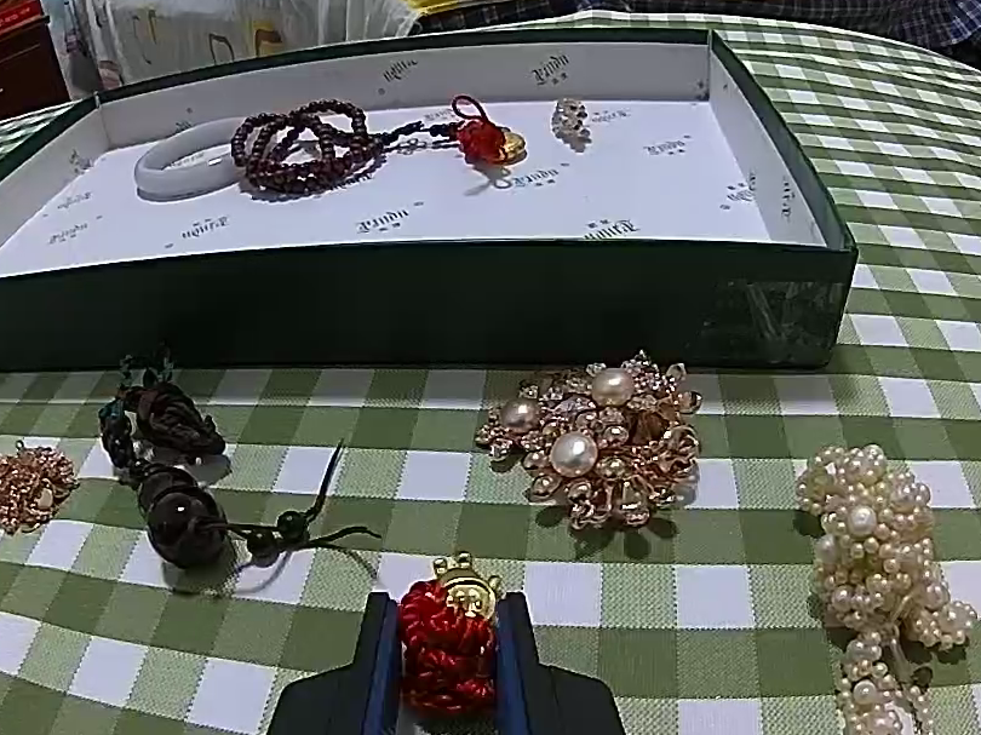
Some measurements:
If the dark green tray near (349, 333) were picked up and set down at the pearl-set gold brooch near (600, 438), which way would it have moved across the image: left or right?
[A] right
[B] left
A
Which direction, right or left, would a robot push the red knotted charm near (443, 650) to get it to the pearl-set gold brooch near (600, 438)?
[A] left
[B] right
B
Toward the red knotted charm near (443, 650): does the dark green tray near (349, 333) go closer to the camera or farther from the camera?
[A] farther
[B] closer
B
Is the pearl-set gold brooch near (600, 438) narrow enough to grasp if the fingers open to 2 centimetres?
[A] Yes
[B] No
B
